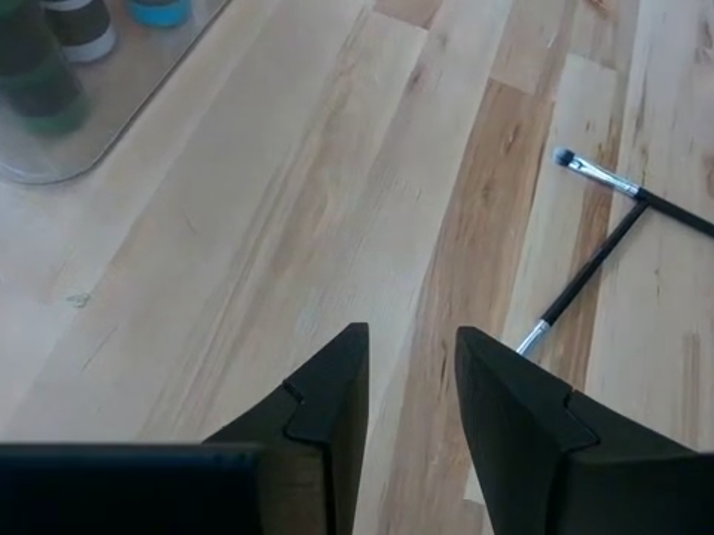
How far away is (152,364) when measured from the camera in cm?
19.9

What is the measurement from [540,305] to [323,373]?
0.599 ft

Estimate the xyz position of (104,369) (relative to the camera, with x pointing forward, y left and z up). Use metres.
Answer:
(0.196, 0.102, -0.041)

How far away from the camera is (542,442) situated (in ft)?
0.21

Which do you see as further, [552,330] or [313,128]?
[313,128]

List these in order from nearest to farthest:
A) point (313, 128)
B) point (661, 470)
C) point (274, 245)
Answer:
1. point (661, 470)
2. point (274, 245)
3. point (313, 128)

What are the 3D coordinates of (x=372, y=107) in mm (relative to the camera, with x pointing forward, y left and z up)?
(269, -9, 89)

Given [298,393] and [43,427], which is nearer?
[298,393]

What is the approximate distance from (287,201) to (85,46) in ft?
0.42

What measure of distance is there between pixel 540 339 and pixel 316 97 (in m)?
0.17

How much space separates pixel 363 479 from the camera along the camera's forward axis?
0.631 feet

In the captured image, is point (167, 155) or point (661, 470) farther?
point (167, 155)

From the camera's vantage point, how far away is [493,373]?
0.08m

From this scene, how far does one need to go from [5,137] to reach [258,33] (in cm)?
14.0

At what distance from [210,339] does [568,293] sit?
0.561 ft

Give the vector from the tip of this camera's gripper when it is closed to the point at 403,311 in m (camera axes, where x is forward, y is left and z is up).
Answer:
(0.115, -0.009, 0.000)

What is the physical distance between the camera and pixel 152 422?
0.625 feet

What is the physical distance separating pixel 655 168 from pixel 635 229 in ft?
0.16

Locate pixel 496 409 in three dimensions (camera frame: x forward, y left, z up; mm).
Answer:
(79, -23, -24)

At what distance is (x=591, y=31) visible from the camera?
1.053 feet

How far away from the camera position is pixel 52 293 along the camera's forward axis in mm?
205

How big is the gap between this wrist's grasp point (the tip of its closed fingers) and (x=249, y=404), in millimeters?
112

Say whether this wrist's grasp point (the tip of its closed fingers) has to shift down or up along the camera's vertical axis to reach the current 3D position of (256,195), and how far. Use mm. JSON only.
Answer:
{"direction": "up", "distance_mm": 55}

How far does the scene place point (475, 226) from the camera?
9.72 inches

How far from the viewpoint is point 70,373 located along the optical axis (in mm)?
194

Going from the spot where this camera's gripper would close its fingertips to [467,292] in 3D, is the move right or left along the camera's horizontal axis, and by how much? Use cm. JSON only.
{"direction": "right", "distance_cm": 4.0}

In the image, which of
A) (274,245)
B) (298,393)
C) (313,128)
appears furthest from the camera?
(313,128)
